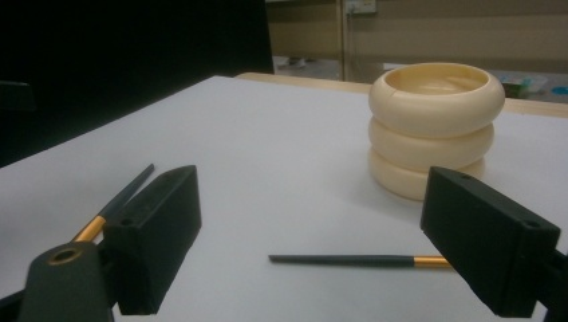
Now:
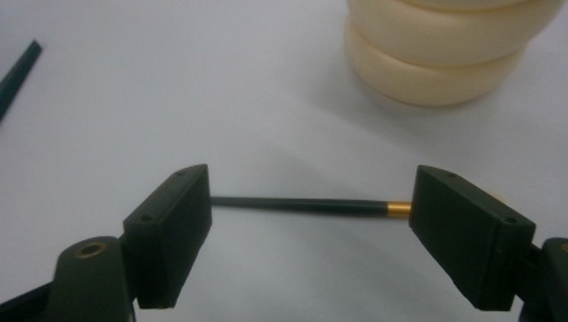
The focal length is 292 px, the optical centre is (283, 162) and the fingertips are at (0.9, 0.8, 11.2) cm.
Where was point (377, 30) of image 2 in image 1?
[390, 150]
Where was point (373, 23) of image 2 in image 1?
[387, 147]
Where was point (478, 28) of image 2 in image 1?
[450, 147]
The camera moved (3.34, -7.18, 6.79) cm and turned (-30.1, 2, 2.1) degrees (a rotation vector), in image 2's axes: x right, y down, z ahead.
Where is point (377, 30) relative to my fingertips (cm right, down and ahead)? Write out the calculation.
In image 1: (390, 150)
Lens distortion: small
Without the rotation = (390, 150) rotated by (30.1, -2, -2.1) degrees = (393, -27)
Shift in y = -27 - 30 = -57 px
Pixels from centre = -27 - 162 = -189 px
Depth = (focal length * move down - pixels from centre * move ahead) / shift = (292 * (-7.18) - (-189) * 6.79) / (-57) = (-2096.56 - (-1283.31)) / (-57) = -813.25 / (-57) = 14.3 cm
Right of the camera = (x - centre x) * depth / focal length = (377 - 283) * 14.3 / 292 = 4.6 cm
Down from the camera = (y - centre y) * depth / focal length = (30 - 162) * 14.3 / 292 = -6.5 cm
From the fingertips = (right, down, depth) - fingertips = (4.6, -6.5, 14.3) - (0.9, 0.8, 11.2) = (3.7, -7.3, 3.1) cm
Between the fingers? no
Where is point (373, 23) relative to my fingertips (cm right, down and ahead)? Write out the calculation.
In image 1: (387, 147)
Lens distortion: small
Without the rotation = (387, 147) rotated by (30.1, -2, -2.1) degrees = (390, -31)
Shift in y = -31 - 23 = -54 px
Pixels from centre = -31 - 162 = -193 px
Depth = (focal length * move down - pixels from centre * move ahead) / shift = (292 * (-7.18) - (-193) * 6.79) / (-54) = (-2096.56 - (-1310.47)) / (-54) = -786.09 / (-54) = 14.6 cm
Right of the camera = (x - centre x) * depth / focal length = (373 - 283) * 14.6 / 292 = 4.5 cm
Down from the camera = (y - centre y) * depth / focal length = (23 - 162) * 14.6 / 292 = -6.9 cm
From the fingertips = (right, down, depth) - fingertips = (4.5, -6.9, 14.6) - (0.9, 0.8, 11.2) = (3.6, -7.7, 3.4) cm
Between the fingers? no
